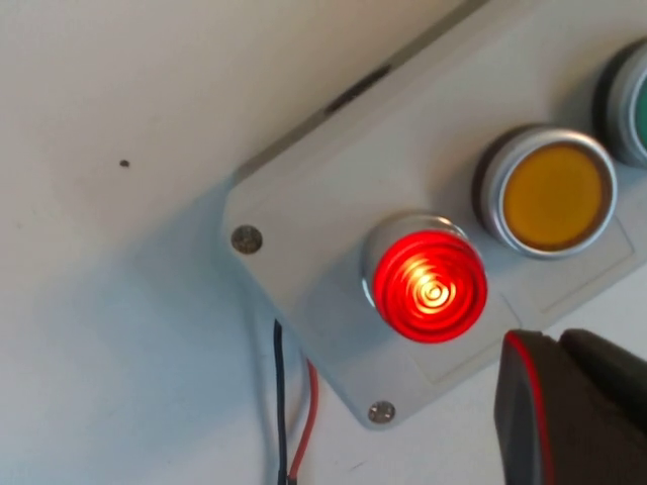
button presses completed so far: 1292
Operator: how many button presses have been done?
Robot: 1292 button presses
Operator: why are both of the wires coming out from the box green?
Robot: they aren't green, one is black and the other is red.
Operator: Could you check if the round glowing red button switch near (430, 286) is closer to the camera than 0.06 meters? (Y/N)
Robot: N
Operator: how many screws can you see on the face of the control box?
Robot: there are two screws visible.
Operator: What's the z-distance of point (140, 102) from the camera, in meters?
Robot: From the lens, point (140, 102) is about 0.194 meters away.
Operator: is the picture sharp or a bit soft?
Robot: soft
Operator: Find the depth of the orange button near (556, 195). Answer in meters.
Robot: The distance from the camera to the orange button near (556, 195) comes out to 0.132 meters.
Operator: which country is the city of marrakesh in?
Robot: morocco
